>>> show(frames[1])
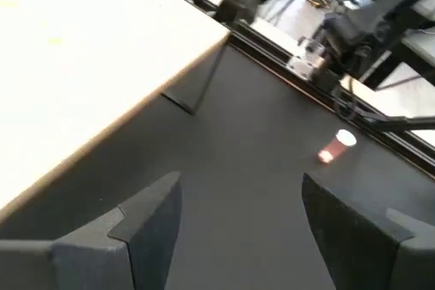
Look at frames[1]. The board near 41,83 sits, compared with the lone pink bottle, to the left in the photo.
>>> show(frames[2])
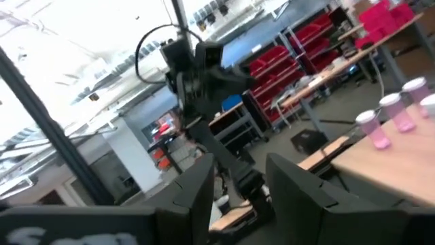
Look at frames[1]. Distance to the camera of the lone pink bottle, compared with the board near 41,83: farther.
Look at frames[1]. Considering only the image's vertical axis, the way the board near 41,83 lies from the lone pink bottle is up.
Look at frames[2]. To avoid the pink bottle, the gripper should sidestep left.
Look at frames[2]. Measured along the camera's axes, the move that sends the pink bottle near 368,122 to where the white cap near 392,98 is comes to 4cm to the right, 4cm up and 0cm back.
